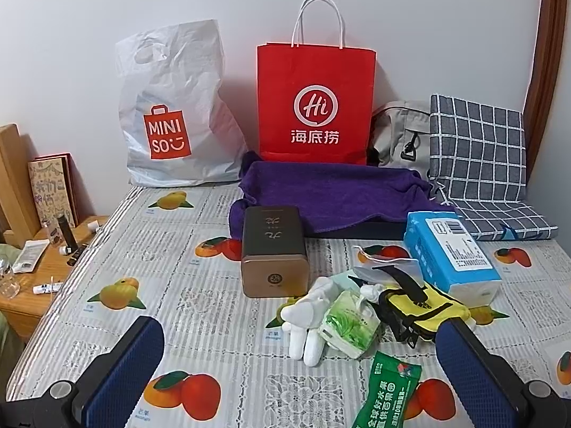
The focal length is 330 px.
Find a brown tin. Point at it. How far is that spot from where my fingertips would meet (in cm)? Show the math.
Where the fingertips would meet: pixel (300, 311), depth: about 13.1 cm
Brown tin: pixel (274, 251), depth: about 39.1 cm
Ahead = object depth - fingertip depth = 39.1 - 13.1 = 26.0 cm
Right of the fingertips: about -3.1 cm
Down from the fingertips: about -0.5 cm
Straight-line distance = sqrt(ahead^2 + right^2 + down^2) = sqrt(26.0^2 + (-3.1)^2 + (-0.5)^2) = 26.2 cm
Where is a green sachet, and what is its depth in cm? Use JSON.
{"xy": [383, 405], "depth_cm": 28.7}
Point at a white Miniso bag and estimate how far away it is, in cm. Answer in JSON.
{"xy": [173, 112], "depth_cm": 51.6}
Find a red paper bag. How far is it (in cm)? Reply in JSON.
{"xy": [317, 107], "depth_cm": 60.9}
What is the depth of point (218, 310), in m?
0.389
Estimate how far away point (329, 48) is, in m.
0.547
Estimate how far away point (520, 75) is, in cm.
65.9
